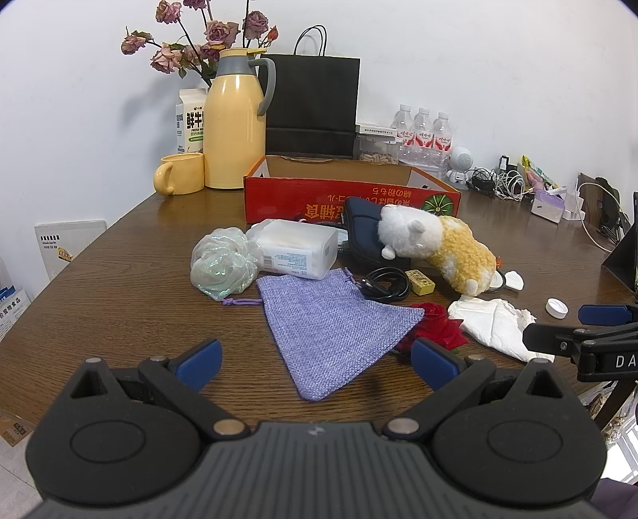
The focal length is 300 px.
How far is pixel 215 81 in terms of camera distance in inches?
20.11

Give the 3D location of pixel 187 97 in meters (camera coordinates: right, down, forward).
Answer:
(-0.306, -0.400, 0.572)

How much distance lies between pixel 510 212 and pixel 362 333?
0.657 meters

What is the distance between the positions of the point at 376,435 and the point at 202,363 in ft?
0.287

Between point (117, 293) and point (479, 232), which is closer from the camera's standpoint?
point (117, 293)

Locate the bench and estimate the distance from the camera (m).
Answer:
(120, 280), 0.276 m

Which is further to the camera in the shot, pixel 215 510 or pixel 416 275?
pixel 416 275

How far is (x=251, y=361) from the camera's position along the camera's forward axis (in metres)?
0.201

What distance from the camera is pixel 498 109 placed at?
77.2 cm

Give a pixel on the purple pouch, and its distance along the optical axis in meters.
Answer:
(331, 323), 0.237 meters

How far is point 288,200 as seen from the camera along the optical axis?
1.349 ft

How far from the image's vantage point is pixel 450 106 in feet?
2.535

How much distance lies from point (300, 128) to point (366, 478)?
0.756 m

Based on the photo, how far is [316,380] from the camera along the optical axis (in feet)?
0.599

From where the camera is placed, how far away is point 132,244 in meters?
0.354

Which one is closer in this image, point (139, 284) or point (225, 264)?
point (225, 264)

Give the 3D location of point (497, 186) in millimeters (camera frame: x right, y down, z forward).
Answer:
(593, -266, 829)

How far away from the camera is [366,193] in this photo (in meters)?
0.409

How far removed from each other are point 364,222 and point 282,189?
134 millimetres
